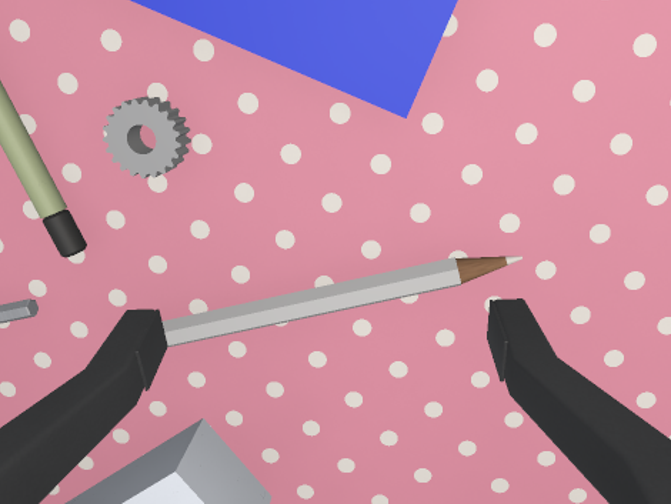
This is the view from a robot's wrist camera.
Can you confirm the jaws are lined up with point [311, 252] to within 3 centimetres? (Y/N)
Y

how far is the pencil at [331, 299] in front of gripper along the direction its pointing
Use centimetres. Round it.
1 centimetre

lateral/vertical alignment correction for the gear
Use centimetres. Round it.
left: 6 centimetres / up: 5 centimetres

